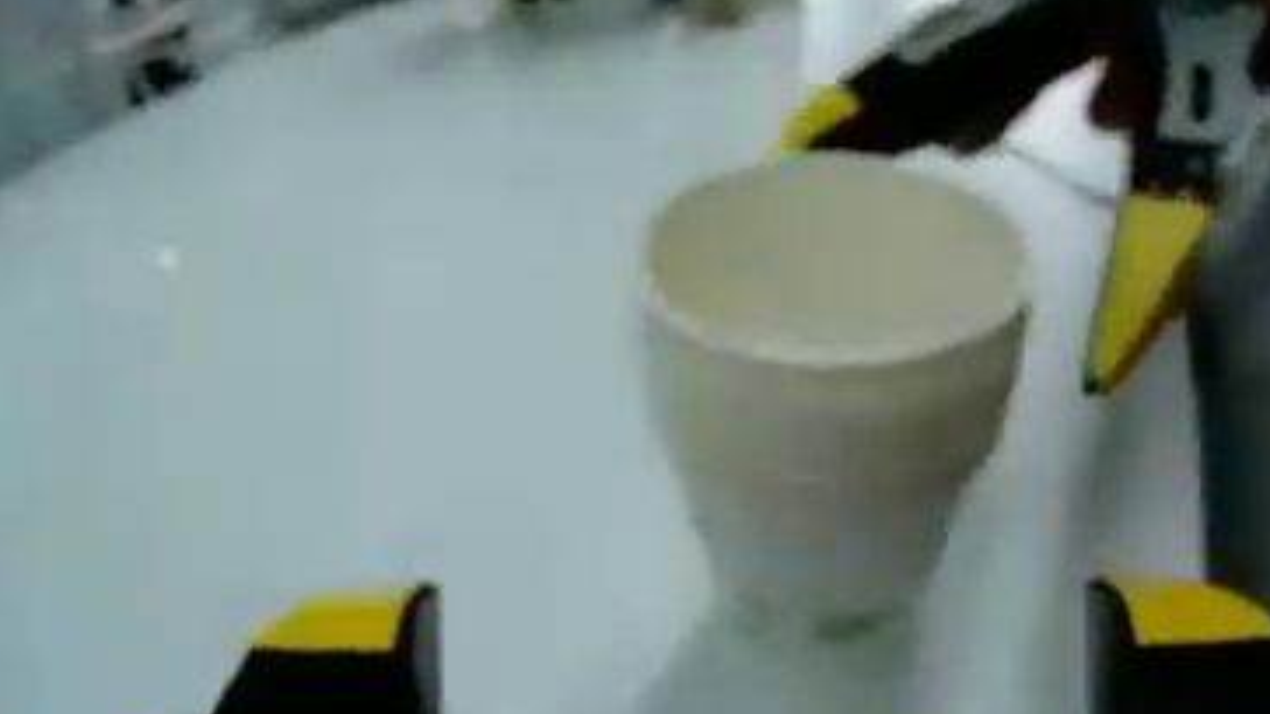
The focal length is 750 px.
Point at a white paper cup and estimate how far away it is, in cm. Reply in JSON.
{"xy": [834, 295], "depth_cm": 15.2}
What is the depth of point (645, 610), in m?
0.19
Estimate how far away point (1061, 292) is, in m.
0.32
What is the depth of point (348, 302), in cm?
33.7
